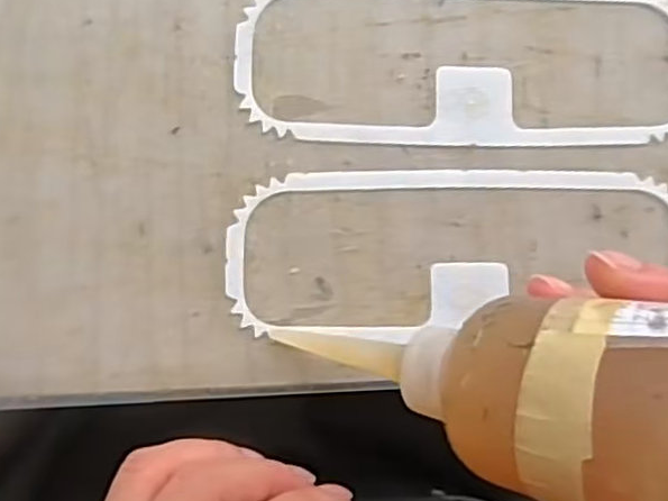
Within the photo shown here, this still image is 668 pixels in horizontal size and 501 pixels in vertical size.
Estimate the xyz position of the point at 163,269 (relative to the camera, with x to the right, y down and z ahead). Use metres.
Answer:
(-0.067, 0.007, 0.300)

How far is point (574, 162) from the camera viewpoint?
327mm

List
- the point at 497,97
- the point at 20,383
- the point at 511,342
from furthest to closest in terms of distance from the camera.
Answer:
1. the point at 497,97
2. the point at 20,383
3. the point at 511,342

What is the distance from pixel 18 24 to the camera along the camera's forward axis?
287mm

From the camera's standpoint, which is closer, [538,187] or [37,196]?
[37,196]

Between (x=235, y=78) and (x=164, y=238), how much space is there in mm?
70

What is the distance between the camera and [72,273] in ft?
0.962

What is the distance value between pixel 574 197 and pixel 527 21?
76mm

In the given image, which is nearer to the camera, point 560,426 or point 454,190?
point 560,426

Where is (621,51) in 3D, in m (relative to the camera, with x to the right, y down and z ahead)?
(0.121, -0.084, 0.328)

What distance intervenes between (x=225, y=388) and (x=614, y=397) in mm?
154

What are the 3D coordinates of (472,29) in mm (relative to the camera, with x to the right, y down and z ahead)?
(57, -91, 318)

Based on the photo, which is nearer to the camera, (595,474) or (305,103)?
(595,474)

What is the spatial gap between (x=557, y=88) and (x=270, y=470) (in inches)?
7.51

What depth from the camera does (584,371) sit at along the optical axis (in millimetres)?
205

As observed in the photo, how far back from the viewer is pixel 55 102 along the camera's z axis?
290 mm

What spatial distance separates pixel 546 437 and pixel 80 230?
0.602 ft

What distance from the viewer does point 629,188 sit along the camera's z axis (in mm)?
328

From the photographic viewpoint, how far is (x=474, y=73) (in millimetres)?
316

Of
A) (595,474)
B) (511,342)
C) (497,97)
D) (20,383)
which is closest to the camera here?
(595,474)

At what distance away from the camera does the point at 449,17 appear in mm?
315

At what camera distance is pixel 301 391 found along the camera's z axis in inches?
12.11
